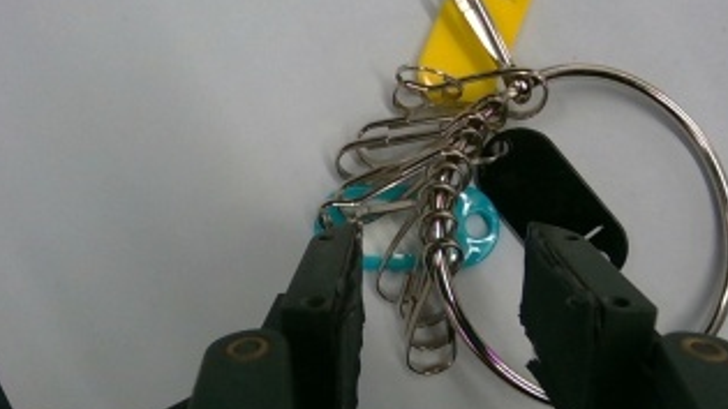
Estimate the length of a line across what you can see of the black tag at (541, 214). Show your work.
Real span ≈ 2.2 cm
Endpoints: (517, 235), (583, 180)
Span in the image = √((583 - 517)² + (235 - 180)²) = 86 px
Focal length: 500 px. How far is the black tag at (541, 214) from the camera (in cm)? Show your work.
Distance = focal length × real span / span in the image = 500 × 2.2 / 86 = 12.8 cm
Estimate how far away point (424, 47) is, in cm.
13.7
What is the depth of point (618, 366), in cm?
7.2
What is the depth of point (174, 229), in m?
0.131
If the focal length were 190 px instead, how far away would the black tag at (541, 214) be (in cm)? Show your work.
Distance = focal length × real span / span in the image = 190 × 2.2 / 86 = 4.9 cm
